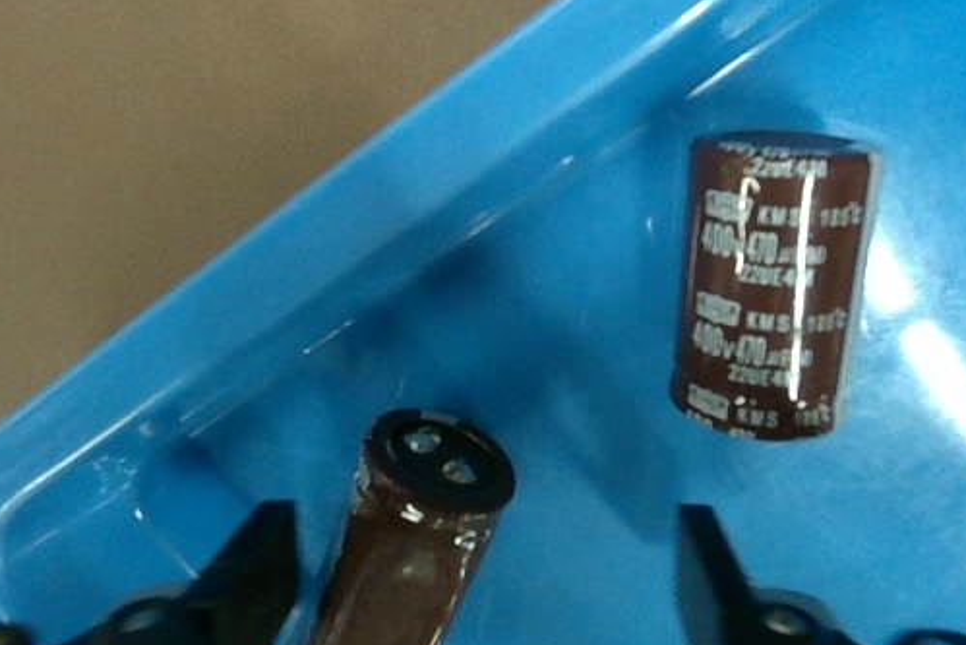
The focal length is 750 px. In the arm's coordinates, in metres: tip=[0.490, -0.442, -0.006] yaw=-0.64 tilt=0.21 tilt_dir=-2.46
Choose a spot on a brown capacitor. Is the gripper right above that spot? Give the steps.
Brown capacitor: at (401, 583)
Spot straight below the gripper: (485, 555)
Gap right in the picture ≈ -0.010 m
Gap up in the picture ≈ 0.017 m (measured parallel to the ground, though from here the point appears below the landing spot)
Picture right, in the arm's axes = (cos(yaw), sin(yaw)) = (cos(-0.64), sin(-0.64)) = (0.802, -0.597)
Picture up, in the arm's axes = (-sin(yaw), cos(yaw)) = (0.597, 0.802)
Move = gap right × picture right + gap up × picture up = -0.010 × (0.802, -0.597) + 0.017 × (0.597, 0.802) = (0.002, 0.020) m
Goal = tip + move = (0.490, -0.442) + (0.002, 0.020) = (0.492, -0.422) m
Distance to move = √(0.002² + 0.020²) = 0.02010 m
Lined up (within 0.02 m)? 0.02010 ≥ 0.02, so no
